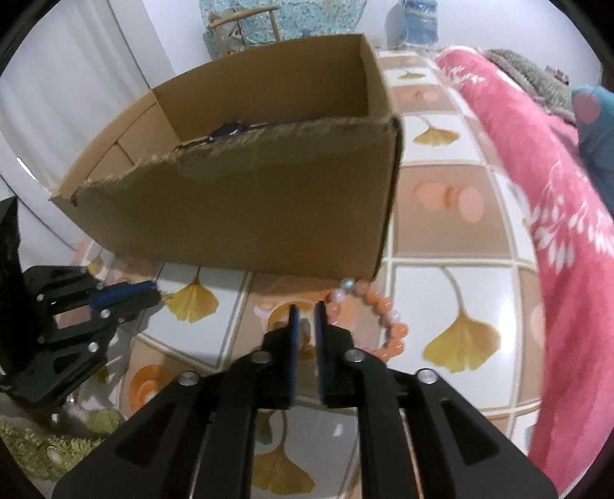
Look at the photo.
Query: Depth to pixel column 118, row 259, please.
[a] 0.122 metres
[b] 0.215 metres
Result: [b] 0.215 metres
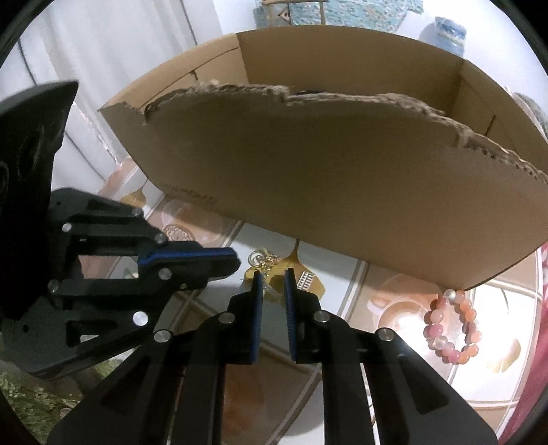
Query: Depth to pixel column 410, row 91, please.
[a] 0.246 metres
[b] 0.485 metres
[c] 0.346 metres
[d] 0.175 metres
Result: [d] 0.175 metres
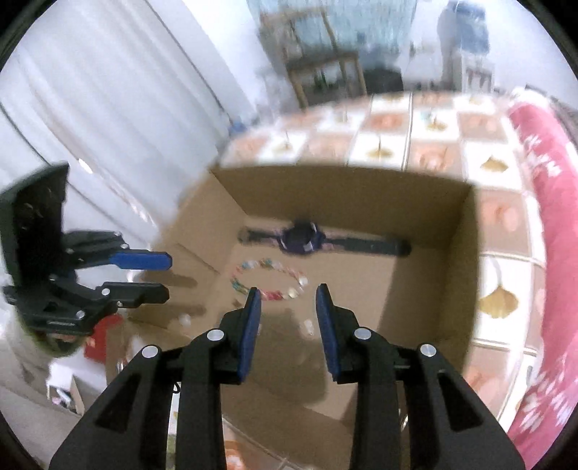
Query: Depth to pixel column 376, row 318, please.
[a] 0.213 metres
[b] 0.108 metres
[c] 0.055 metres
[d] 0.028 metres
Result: [a] 0.213 metres
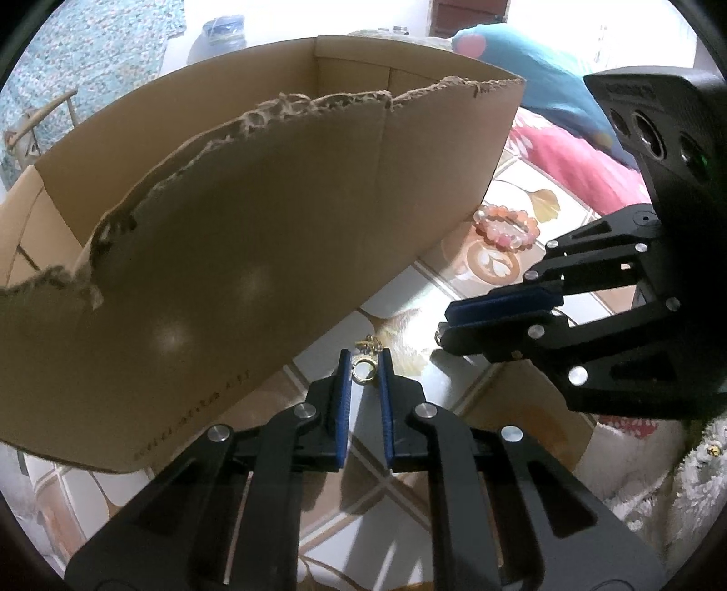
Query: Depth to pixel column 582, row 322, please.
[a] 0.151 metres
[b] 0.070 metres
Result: [a] 0.151 metres
